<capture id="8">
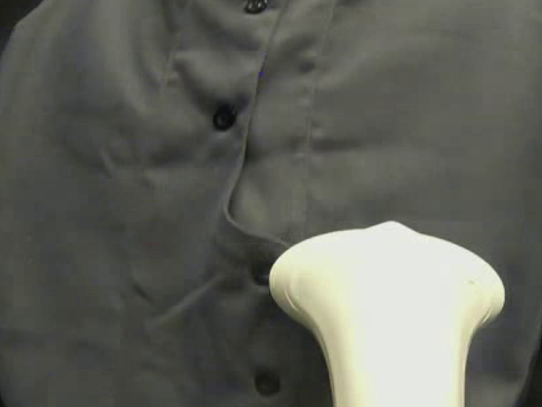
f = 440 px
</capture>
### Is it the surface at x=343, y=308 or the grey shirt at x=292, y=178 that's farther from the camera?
the grey shirt at x=292, y=178

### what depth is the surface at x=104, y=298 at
27.9 cm

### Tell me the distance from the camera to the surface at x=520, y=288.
25.0 cm

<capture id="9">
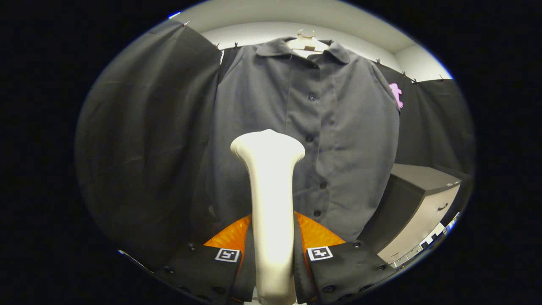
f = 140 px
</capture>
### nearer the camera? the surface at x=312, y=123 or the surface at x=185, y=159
the surface at x=312, y=123

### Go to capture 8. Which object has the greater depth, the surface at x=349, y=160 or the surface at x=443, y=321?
the surface at x=349, y=160

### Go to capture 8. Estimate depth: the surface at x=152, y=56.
29.7 cm

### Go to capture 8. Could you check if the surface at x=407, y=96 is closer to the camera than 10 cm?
no

